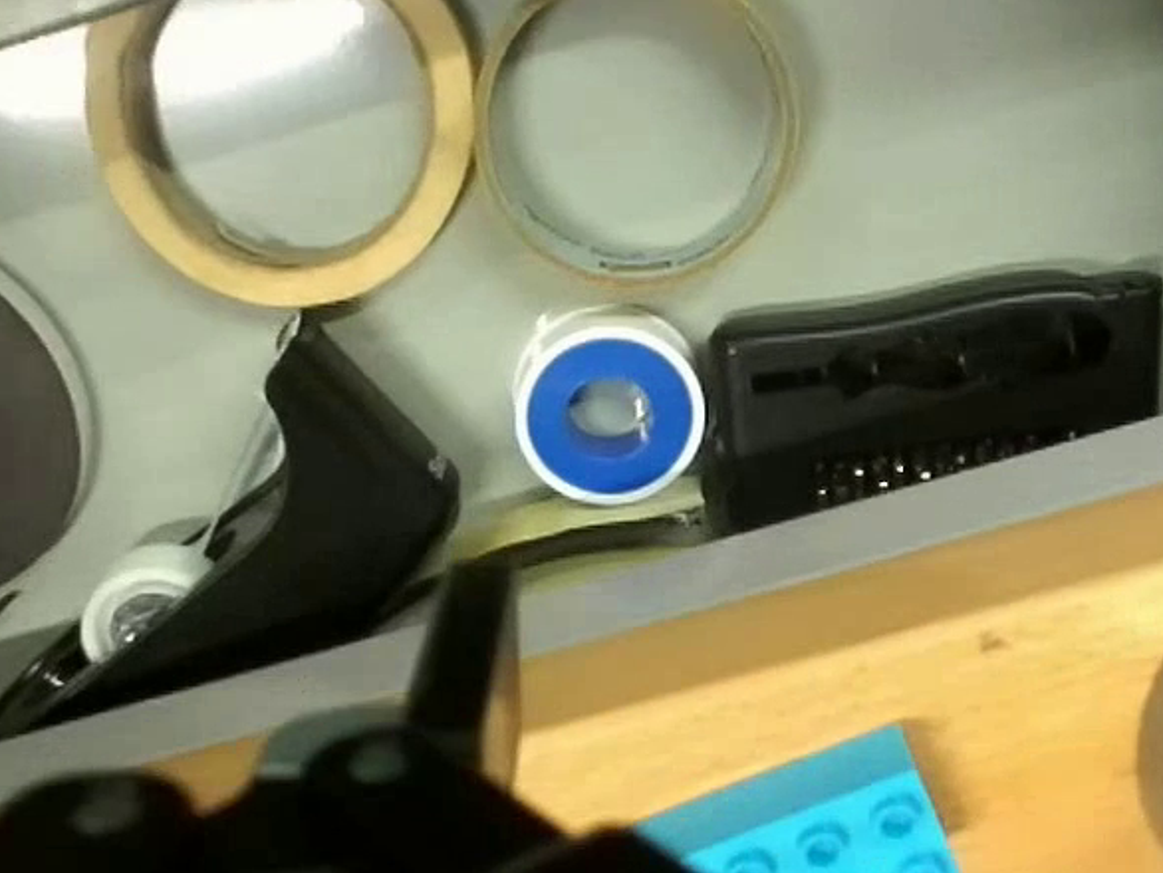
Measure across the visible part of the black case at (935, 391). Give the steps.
True span: about 12.6 cm
Edges: (716, 425), (1160, 357)
Apparent span = sqrt((1160 - 716)^2 + (425 - 357)^2) = 449 px
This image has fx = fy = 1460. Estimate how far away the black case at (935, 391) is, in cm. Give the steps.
Depth = focal length * true span / apparent span = 1460 * 12.6 / 449 = 41.0 cm
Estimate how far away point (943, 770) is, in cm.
31.7
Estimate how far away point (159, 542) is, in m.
0.441
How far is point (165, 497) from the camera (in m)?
0.435
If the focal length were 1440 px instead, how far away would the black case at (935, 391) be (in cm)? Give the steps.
Depth = focal length * true span / apparent span = 1440 * 12.6 / 449 = 40.4 cm
